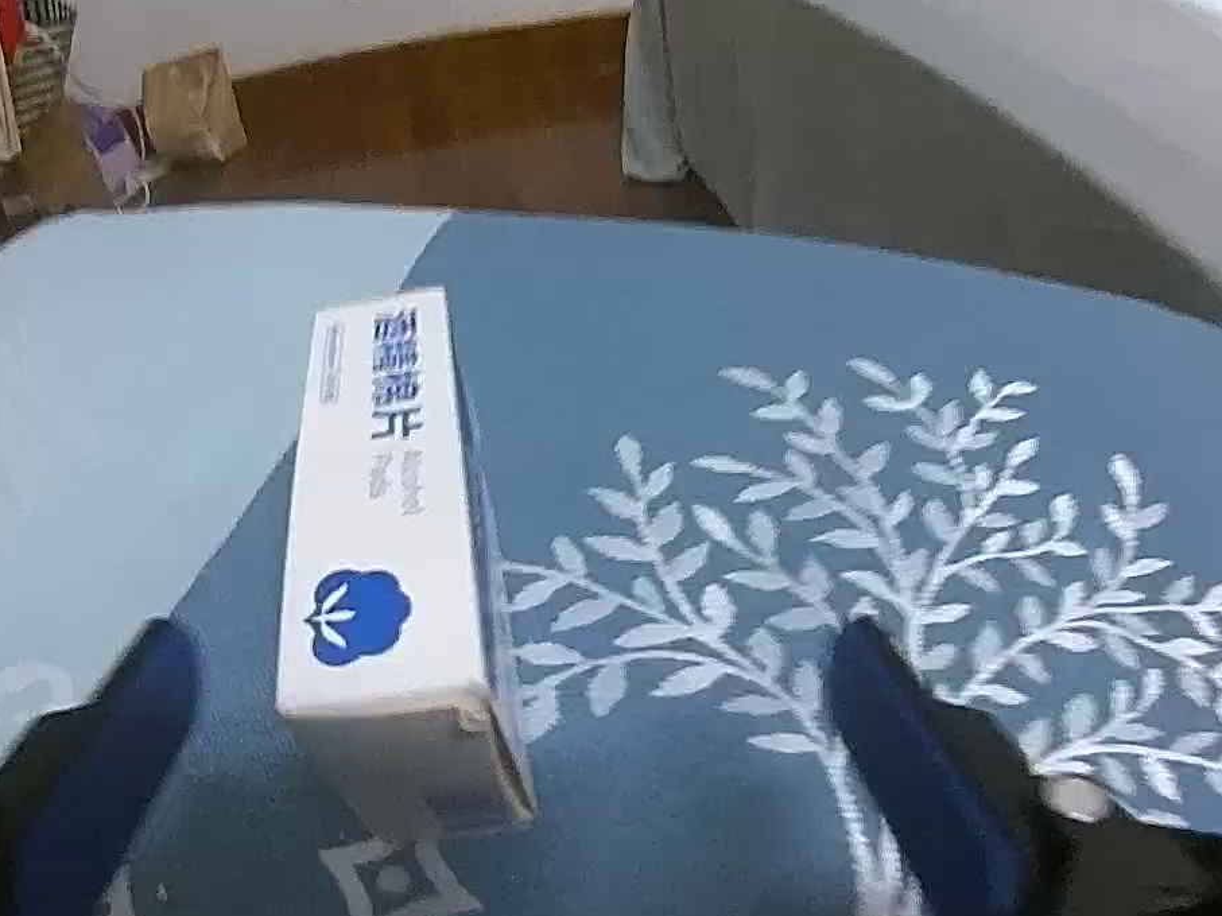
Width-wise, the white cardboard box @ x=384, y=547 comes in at 3.2 centimeters.
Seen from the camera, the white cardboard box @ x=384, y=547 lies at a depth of 12.9 centimeters.
